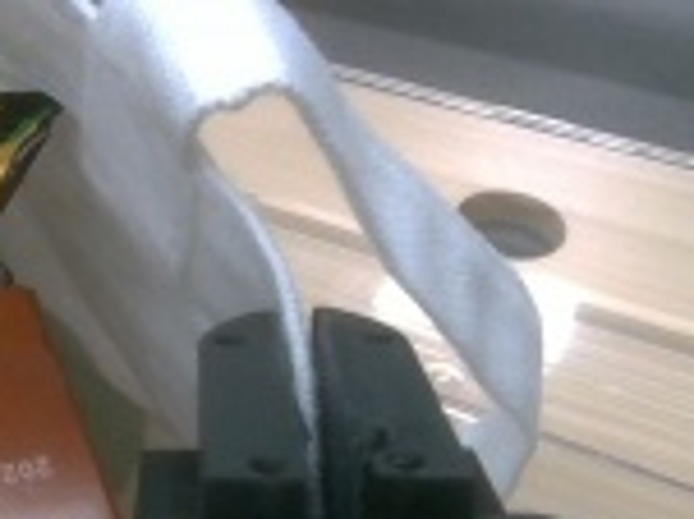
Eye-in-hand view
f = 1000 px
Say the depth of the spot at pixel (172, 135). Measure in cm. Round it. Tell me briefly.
12 centimetres or so.

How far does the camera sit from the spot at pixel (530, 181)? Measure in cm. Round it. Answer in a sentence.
The camera is 49 centimetres from the spot at pixel (530, 181).

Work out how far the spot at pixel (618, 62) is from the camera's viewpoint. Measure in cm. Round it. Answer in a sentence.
The depth is 190 centimetres.

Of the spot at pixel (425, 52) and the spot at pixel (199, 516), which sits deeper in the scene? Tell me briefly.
The spot at pixel (425, 52), by depth.

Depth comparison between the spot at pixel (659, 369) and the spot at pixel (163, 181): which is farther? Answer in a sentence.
The spot at pixel (659, 369) is the more distant one.

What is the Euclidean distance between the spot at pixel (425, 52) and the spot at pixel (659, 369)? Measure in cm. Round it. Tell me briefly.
Just about 151 centimetres.

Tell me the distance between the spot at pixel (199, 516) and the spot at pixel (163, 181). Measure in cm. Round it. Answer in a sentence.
They're about 6 centimetres apart.

